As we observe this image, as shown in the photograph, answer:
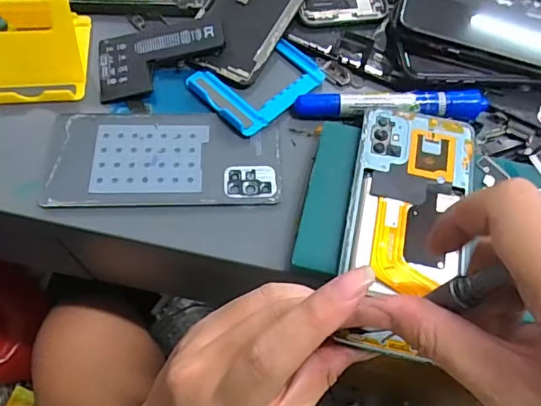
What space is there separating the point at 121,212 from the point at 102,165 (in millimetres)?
39

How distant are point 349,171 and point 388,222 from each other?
0.141ft

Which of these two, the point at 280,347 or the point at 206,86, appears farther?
the point at 206,86

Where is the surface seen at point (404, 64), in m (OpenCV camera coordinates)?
(0.099, -0.102, 0.363)

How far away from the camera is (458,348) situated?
0.640 feet

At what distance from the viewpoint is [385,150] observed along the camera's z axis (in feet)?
1.05

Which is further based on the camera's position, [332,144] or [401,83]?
[401,83]

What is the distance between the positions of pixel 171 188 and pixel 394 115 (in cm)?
15.8

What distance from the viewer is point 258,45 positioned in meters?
0.37

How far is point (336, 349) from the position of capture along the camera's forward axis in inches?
10.47

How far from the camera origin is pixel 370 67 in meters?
0.37

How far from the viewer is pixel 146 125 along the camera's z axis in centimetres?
34.9

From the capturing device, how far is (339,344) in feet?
0.88

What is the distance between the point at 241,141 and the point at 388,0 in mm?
176

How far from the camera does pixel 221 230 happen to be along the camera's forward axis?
12.41 inches

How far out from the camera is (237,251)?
1.014 ft

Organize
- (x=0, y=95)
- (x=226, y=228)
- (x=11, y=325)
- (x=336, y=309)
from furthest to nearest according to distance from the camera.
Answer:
(x=11, y=325) > (x=0, y=95) > (x=226, y=228) > (x=336, y=309)

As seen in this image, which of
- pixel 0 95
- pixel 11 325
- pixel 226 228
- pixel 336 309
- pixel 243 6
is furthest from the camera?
pixel 11 325

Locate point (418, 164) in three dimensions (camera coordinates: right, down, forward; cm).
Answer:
(9.6, -2.5, 31.7)

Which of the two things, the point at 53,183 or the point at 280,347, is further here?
the point at 53,183

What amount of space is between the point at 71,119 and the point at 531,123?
0.33m

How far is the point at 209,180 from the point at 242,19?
13.7cm

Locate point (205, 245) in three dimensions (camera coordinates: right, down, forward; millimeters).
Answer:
(-41, 27, 310)
